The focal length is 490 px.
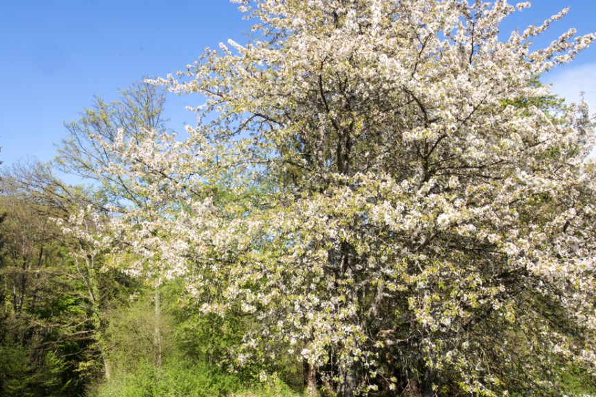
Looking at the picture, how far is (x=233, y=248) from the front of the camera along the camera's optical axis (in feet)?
27.7

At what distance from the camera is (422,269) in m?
8.07

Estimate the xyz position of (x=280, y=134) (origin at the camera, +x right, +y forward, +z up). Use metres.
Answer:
(-0.37, 9.40, 1.24)

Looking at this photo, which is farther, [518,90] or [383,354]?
[383,354]

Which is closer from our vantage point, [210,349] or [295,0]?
[295,0]

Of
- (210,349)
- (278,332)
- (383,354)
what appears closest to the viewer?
(278,332)

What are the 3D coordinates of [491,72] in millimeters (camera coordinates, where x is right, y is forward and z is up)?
(3095, 8464, 2091)

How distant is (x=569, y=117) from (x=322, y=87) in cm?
479

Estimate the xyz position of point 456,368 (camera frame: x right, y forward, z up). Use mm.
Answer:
(2365, 8261, -2577)

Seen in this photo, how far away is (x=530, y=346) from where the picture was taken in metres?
9.05

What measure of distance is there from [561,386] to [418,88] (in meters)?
5.51

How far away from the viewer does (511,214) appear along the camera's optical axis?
843 cm

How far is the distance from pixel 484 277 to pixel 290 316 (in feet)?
10.1

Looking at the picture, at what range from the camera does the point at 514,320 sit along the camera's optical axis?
8.00m

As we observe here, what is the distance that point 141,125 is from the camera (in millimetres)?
22488

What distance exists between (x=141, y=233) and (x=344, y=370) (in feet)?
14.7

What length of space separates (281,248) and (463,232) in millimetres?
2676

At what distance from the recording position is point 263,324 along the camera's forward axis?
9.27m

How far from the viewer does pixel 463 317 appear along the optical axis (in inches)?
321

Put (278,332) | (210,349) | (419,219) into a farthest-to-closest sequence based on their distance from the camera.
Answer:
(210,349), (278,332), (419,219)

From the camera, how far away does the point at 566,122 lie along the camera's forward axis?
34.4ft

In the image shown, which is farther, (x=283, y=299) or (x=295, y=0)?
(x=295, y=0)

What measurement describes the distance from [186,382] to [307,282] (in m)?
13.8
